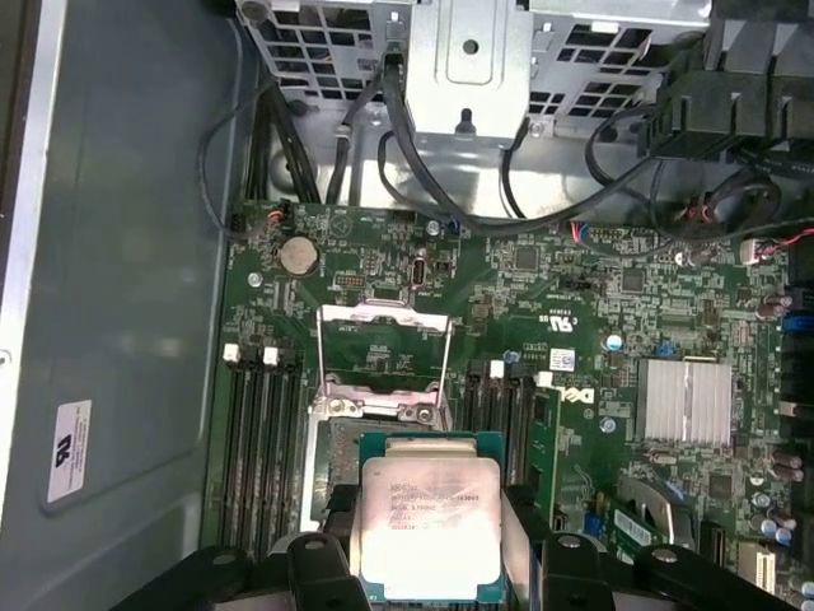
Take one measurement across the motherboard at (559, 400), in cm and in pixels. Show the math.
Real size ≈ 30.1 cm
Opposite edges: (215, 374), (778, 417)
Size in the image = √((778 - 215)² + (417 - 374)²) = 565 px
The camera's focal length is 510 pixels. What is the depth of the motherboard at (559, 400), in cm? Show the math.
Distance from the camera = focal length · real size / size in the image = 510 · 30.1 / 565 = 27.2 cm
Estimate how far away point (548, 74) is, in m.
0.243
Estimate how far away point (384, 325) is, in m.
0.269
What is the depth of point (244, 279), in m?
0.275
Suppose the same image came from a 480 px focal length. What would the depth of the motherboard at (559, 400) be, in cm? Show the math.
Distance from the camera = focal length · real size / size in the image = 480 · 30.1 / 565 = 25.6 cm
